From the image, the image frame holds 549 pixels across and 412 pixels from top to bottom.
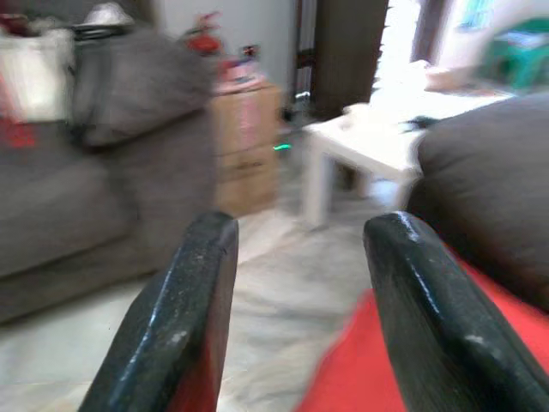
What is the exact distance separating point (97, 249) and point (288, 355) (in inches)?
19.09

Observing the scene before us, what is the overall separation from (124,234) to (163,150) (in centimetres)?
21.0

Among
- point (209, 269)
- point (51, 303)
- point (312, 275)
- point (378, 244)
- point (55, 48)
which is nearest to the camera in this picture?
point (209, 269)

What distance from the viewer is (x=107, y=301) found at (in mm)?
871

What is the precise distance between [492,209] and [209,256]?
415 millimetres

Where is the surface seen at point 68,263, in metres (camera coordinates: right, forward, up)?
(-0.448, 0.753, -0.125)

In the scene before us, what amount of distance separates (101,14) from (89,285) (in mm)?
692

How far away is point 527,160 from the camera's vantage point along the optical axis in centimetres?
39.3

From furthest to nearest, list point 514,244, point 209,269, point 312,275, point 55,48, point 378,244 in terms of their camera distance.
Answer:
point 312,275, point 55,48, point 514,244, point 378,244, point 209,269

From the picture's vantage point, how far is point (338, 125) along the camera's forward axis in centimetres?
94.6

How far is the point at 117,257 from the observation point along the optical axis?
2.615 ft

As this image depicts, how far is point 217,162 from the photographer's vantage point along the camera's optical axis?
0.809 meters

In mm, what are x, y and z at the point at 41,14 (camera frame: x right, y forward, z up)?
(-576, 861, 472)

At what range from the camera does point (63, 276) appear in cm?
76.1

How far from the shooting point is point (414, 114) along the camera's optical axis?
39.47 inches

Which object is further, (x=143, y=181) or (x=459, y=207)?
(x=143, y=181)

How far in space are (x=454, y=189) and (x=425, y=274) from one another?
0.409 metres

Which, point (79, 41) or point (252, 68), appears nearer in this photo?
point (79, 41)

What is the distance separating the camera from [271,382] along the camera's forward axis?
73.4cm

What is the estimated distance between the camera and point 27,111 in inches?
27.17

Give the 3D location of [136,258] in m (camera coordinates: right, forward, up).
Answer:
(-0.326, 0.821, -0.126)

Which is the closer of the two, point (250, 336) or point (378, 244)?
point (378, 244)

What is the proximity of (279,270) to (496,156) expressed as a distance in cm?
65.9
